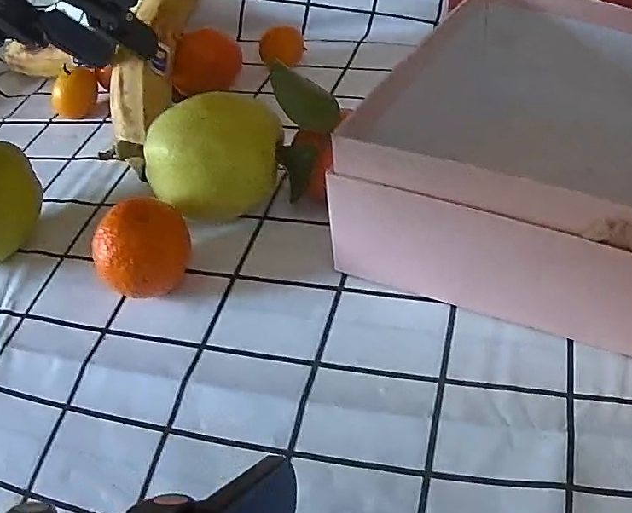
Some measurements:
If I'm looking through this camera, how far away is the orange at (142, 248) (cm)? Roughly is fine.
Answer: 25 centimeters
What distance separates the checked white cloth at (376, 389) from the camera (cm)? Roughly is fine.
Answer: 22 centimeters
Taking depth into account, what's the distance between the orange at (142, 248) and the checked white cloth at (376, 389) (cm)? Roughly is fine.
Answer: 11 centimeters
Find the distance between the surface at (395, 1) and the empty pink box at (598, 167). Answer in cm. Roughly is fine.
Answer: 22 centimeters
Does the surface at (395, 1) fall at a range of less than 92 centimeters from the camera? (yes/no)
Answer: yes
